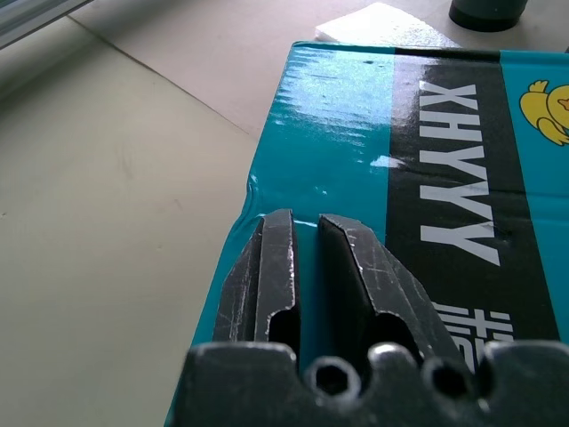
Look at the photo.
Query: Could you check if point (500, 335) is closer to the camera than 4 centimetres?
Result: no
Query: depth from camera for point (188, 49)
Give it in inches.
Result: 12.7 inches or so.
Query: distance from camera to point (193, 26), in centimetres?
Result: Depth: 34.4 centimetres.
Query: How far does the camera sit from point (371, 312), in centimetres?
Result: 6.3 centimetres from the camera.
